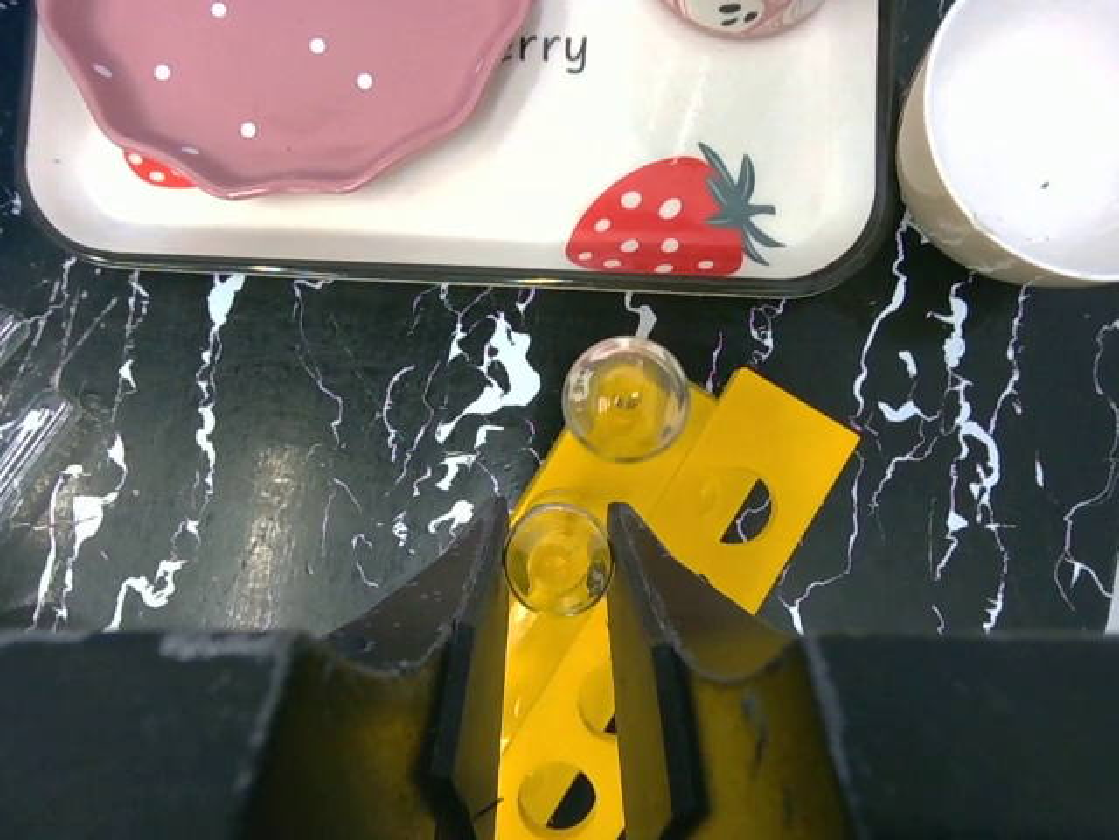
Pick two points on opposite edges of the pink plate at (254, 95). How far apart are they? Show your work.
True size ~ 15.4 cm
Edges: (84, 98), (478, 98)
Size in the image = 478 - 84 = 394 px
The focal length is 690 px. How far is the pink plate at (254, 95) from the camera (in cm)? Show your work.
Distance = focal length * true size / size in the image = 690 * 15.4 / 394 = 27.0 cm
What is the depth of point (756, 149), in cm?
28.2
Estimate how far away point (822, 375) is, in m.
0.282
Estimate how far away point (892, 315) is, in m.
0.282
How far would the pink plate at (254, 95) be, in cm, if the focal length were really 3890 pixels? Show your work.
Distance = focal length * true size / size in the image = 3890 * 15.4 / 394 = 152.0 cm
